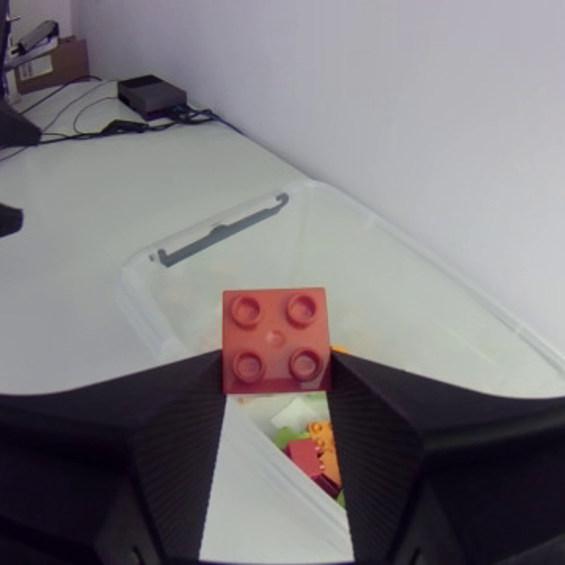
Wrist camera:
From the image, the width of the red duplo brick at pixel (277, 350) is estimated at 3 cm.
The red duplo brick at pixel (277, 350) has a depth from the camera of 10 cm.
